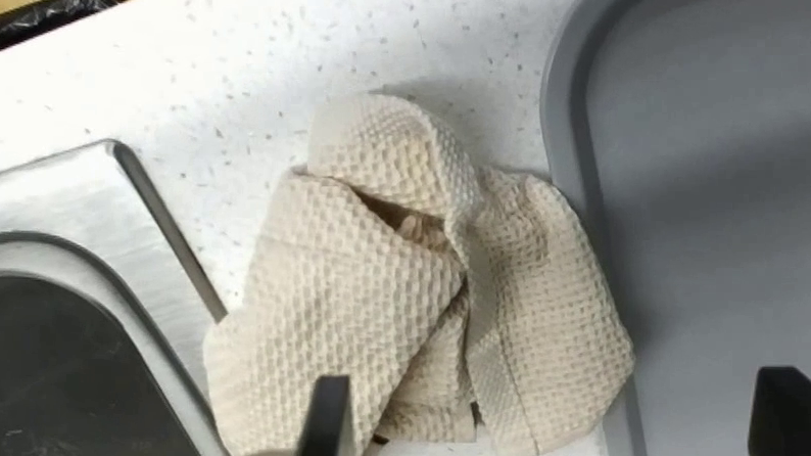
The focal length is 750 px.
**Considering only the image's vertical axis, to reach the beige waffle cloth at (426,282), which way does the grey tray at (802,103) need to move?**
down

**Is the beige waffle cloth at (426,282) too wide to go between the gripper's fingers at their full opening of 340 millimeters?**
no

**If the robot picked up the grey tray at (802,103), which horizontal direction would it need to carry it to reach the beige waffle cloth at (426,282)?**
left

